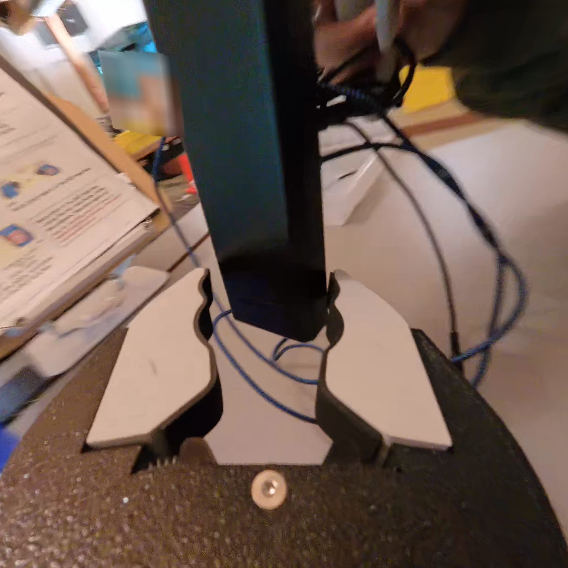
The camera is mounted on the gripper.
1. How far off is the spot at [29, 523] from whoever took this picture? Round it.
I'd say 4 cm.
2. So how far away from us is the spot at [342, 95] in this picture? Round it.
Estimated at 14 cm.
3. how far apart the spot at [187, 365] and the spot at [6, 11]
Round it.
My estimate is 813 cm.
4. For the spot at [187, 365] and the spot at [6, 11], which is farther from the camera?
The spot at [6, 11] is farther.
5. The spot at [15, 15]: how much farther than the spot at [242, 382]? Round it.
Around 450 cm, I think.
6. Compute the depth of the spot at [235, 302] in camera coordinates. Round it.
Somewhere near 14 cm.
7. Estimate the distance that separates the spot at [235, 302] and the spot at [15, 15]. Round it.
790 cm
